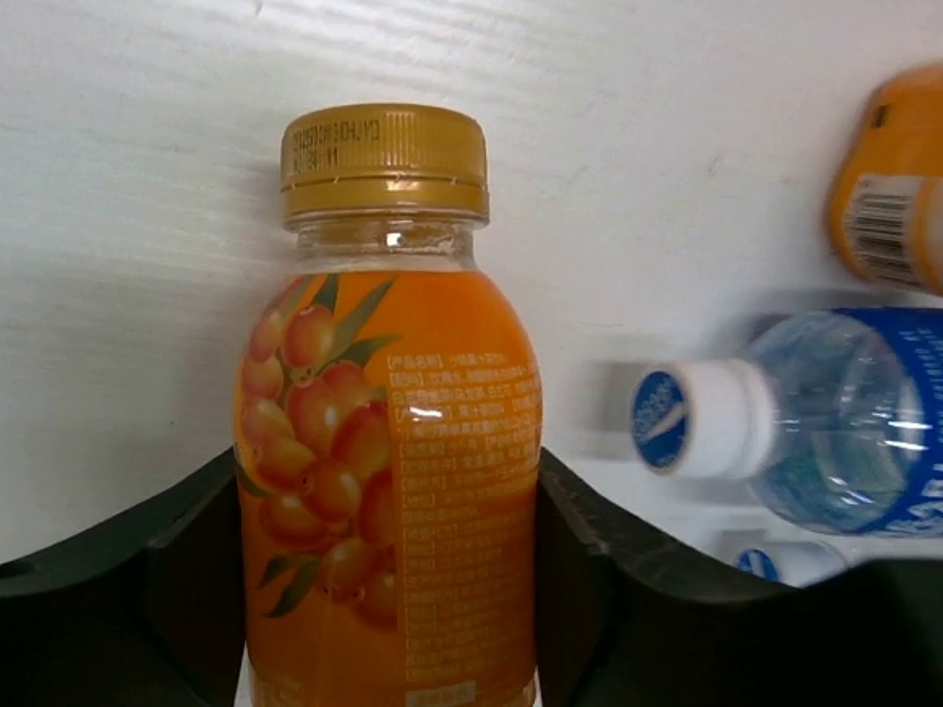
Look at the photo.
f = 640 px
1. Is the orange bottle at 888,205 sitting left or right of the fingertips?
Right.
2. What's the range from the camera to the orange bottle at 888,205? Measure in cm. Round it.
Roughly 16 cm.
